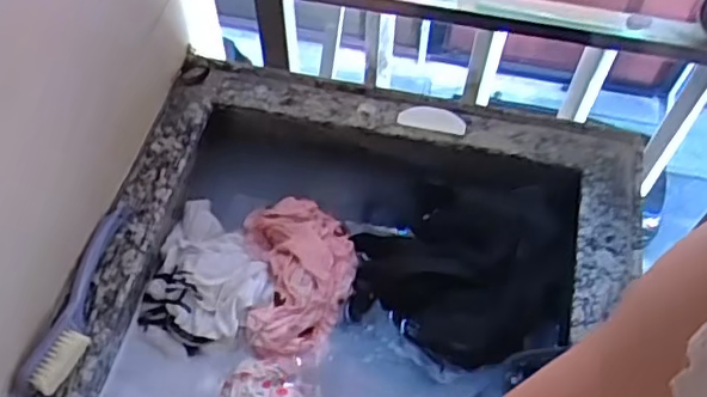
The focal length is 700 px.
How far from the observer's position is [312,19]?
1.129 metres

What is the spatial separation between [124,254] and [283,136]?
0.923 ft

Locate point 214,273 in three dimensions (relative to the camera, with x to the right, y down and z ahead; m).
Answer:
(-0.169, 0.091, 0.857)

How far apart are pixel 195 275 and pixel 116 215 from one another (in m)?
0.116

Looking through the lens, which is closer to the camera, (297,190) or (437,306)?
(437,306)

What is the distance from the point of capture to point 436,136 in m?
0.890

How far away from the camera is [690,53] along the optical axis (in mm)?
781

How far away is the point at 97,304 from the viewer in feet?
2.477

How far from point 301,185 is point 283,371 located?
0.323m

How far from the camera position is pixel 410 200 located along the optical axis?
0.982 meters

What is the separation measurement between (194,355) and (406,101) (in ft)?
1.339

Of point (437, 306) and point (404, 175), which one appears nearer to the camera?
point (437, 306)

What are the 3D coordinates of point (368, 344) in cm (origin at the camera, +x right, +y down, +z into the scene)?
(1.8, 17.8, 85.4)

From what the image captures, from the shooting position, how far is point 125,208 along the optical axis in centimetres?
81.8

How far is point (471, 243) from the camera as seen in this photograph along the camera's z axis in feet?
2.835

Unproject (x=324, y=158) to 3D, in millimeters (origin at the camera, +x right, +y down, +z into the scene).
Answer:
(-41, -56, 991)

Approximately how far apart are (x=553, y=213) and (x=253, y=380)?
41.1cm

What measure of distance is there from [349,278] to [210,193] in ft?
0.987

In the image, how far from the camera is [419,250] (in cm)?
88.3

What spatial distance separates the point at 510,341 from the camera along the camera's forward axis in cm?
82.0

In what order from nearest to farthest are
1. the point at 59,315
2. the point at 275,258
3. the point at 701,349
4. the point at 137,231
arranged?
the point at 701,349 → the point at 59,315 → the point at 137,231 → the point at 275,258

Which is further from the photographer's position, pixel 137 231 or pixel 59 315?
pixel 137 231

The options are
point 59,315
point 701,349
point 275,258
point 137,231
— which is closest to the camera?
point 701,349
